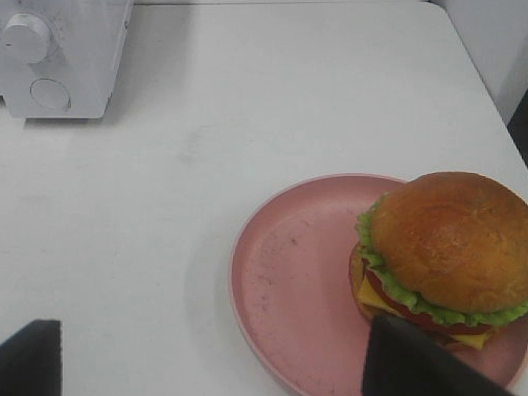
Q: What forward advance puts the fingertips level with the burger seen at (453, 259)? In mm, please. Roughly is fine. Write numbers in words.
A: One hundred sixty-six millimetres.
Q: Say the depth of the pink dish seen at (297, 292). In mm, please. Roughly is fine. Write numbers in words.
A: Three hundred ninety-nine millimetres.
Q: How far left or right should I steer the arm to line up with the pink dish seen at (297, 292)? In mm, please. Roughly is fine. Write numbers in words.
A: Seventy millimetres right.
